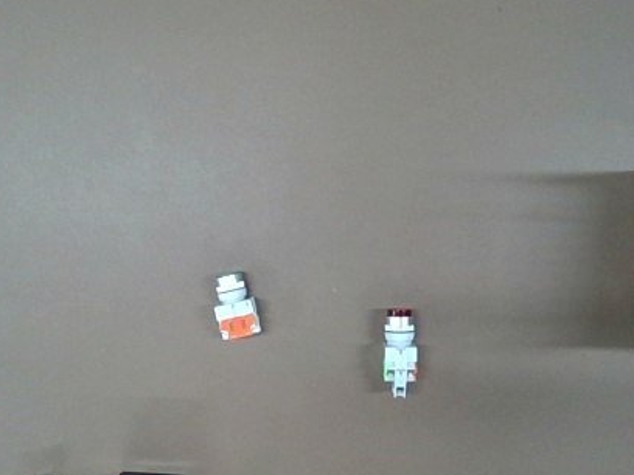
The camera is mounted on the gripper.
estimated depth of point column 181, row 255: 0.60 m
line length point column 476, row 218 to point column 507, row 179: 0.05 m
estimated depth of point column 429, row 86: 0.60 m
point column 6, row 129 camera distance: 0.60 m
point column 476, row 218 observed depth: 0.60 m
